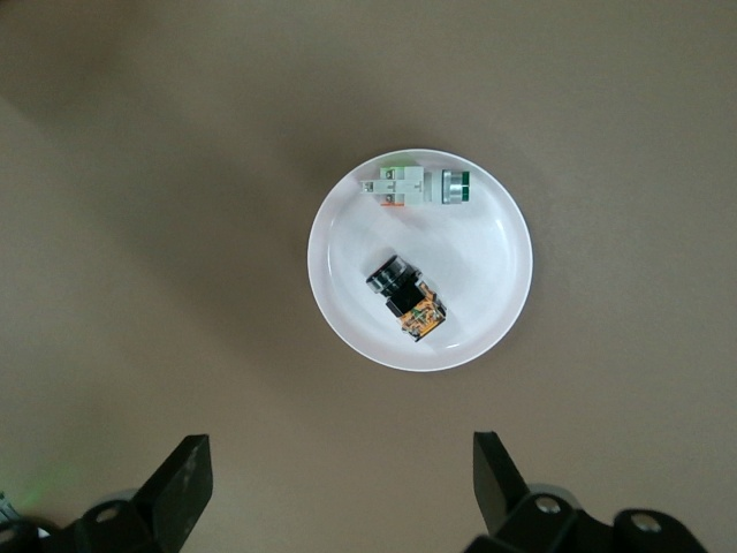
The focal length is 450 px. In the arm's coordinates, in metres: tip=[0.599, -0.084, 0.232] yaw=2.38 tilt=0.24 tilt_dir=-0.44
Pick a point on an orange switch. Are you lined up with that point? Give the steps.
Orange switch: at (408, 300)
Going straight down, the gripper lands at: (414, 303)
Offset right in the image ≈ -0.005 m
Offset up in the image ≈ 0.002 m
Image right, in the arm's axes = (cos(yaw), sin(yaw)) = (cos(2.38), sin(2.38)) = (-0.724, 0.690)
Image up, in the arm's axes = (-sin(yaw), cos(yaw)) = (-0.690, -0.724)
Move = offset right × image right + offset up × image up = -0.005 × (-0.724, 0.690) + 0.002 × (-0.690, -0.724) = (0.002, -0.005) m
Target = tip + move = (0.599, -0.084) + (0.002, -0.005) = (0.601, -0.089) m
Length of the move = √(0.002² + (-0.005)²) = 0.005 m
Lined up (within 0.02 m)? 0.005 < 0.02, so yes
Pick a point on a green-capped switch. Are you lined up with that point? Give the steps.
Green-capped switch: at (415, 184)
Going straight down, the gripper lands at: (414, 303)
Offset right in the image ≈ 0.002 m
Offset up in the image ≈ 0.094 m
Image right, in the arm's axes = (cos(yaw), sin(yaw)) = (cos(2.38), sin(2.38)) = (-0.724, 0.690)
Image up, in the arm's axes = (-sin(yaw), cos(yaw)) = (-0.690, -0.724)
Move = offset right × image right + offset up × image up = 0.002 × (-0.724, 0.690) + 0.094 × (-0.690, -0.724) = (-0.066, -0.067) m
Target = tip + move = (0.599, -0.084) + (-0.066, -0.067) = (0.533, -0.151) m
Length of the move = √((-0.066)² + (-0.067)²) = 0.094 m
Lined up (within 0.02 m)? 0.094 ≥ 0.02, so no
